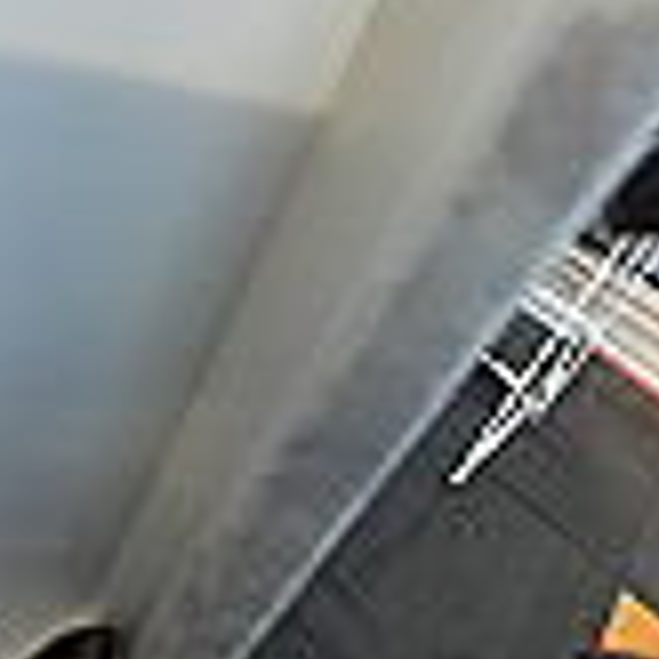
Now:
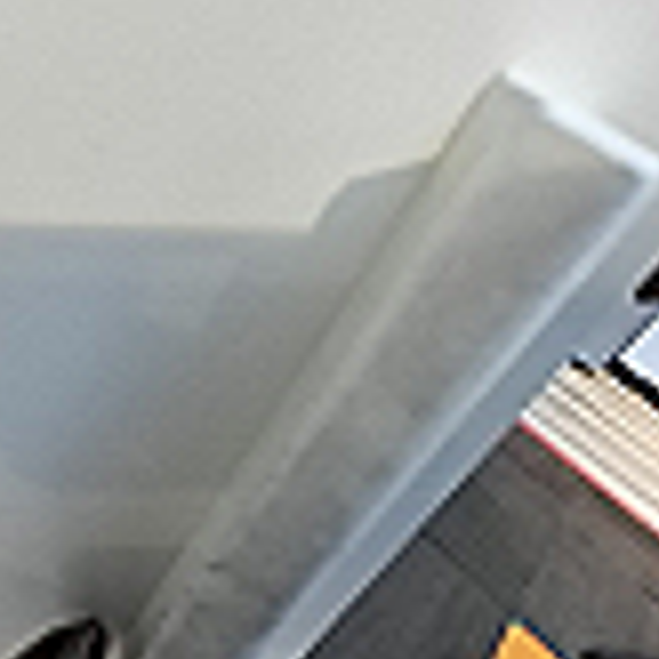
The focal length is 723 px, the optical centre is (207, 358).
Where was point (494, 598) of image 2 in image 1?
[600, 565]
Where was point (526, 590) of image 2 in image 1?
[634, 553]
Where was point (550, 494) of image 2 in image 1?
[650, 441]
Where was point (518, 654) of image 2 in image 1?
[631, 624]
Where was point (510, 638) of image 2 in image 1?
[622, 607]
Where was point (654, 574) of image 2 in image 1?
out of view
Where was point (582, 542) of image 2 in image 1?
out of view
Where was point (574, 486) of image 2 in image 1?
out of view
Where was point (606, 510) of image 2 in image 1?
out of view
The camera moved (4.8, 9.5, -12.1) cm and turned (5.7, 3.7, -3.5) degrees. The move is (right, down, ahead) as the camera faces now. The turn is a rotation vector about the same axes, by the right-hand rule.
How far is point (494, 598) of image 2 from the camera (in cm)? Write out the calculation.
Match in image 1: (600, 565)
Lens distortion: small
With the camera's turn undone = (600, 565) rotated by (-5.7, -3.7, 3.5) degrees = (539, 660)
Shift in y = 660 − 598 = 62 px
Pixels from centre = 660 − 358 = 302 px
Depth = (focal length × move down − pixels from centre × move ahead) ÷ shift = (723 × 9.5 − 302 × (-12.1)) ÷ 62 = (6868.5 − (-3654.2)) ÷ 62 = 10522.7 ÷ 62 = 169.7 cm
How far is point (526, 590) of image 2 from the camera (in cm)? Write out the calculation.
Match in image 1: (634, 553)
Lens distortion: small
With the camera's turn undone = (634, 553) rotated by (-5.7, -3.7, 3.5) degrees = (572, 649)
Shift in y = 649 − 590 = 59 px
Pixels from centre = 649 − 358 = 291 px
Depth = (focal length × move down − pixels from centre × move ahead) ÷ shift = (723 × 9.5 − 291 × (-12.1)) ÷ 59 = (6868.5 − (-3521.1)) ÷ 59 = 10389.6 ÷ 59 = 176.1 cm
